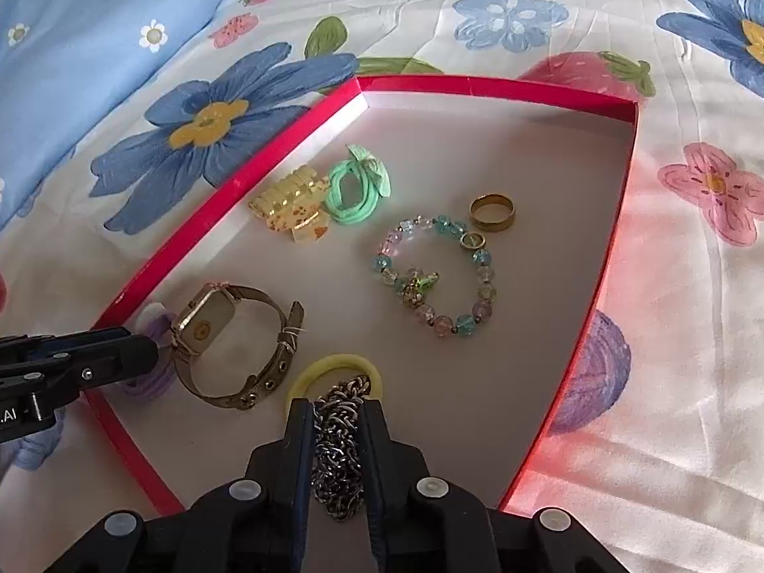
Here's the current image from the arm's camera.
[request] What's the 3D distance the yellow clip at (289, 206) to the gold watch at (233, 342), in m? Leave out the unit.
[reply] 0.075
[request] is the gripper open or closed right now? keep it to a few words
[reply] mostly closed, around a chain
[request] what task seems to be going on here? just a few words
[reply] handling a metal chain among accessories
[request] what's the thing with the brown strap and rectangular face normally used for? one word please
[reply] timekeeping
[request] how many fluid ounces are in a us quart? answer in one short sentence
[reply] there are 32 fluid ounces in a us quart.
